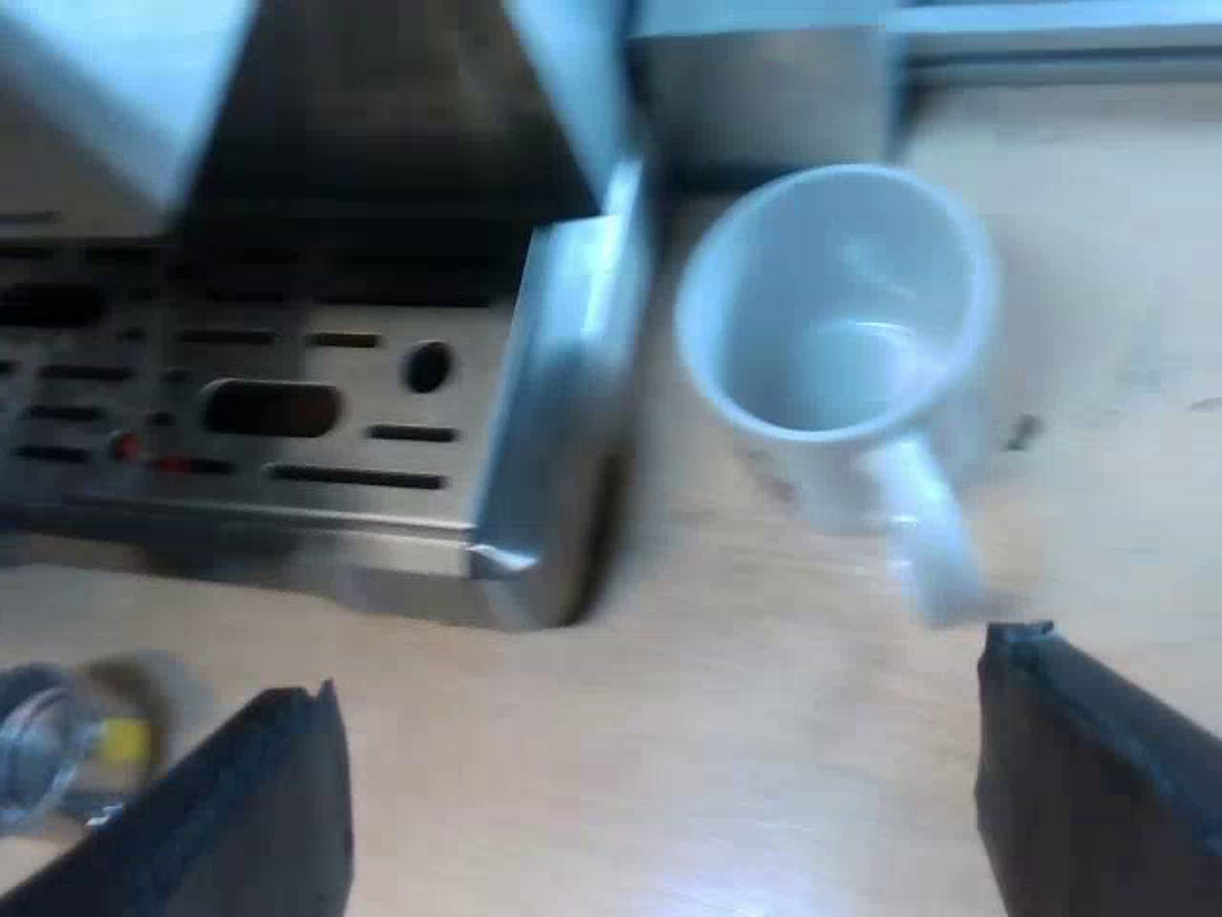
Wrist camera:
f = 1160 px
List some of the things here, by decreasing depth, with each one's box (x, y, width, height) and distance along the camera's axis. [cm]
1. silver espresso machine: [0, 0, 653, 629]; 40.6 cm
2. white mug: [676, 164, 325, 463]; 38.4 cm

